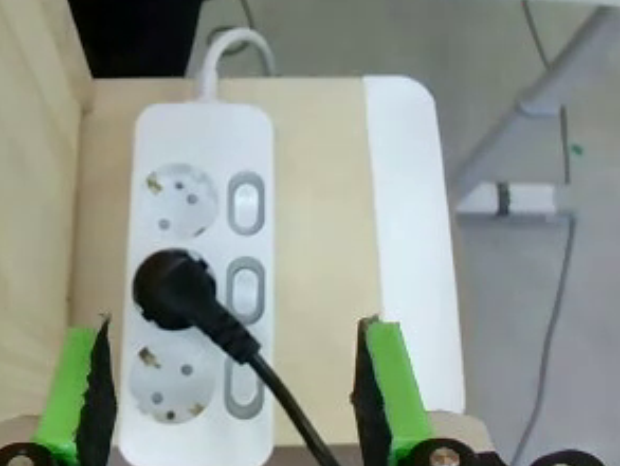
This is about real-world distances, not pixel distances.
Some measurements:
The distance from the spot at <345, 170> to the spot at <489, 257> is 105.4 centimetres.
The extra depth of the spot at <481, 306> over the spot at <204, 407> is 105.8 centimetres.
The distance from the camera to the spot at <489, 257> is 141.6 centimetres.
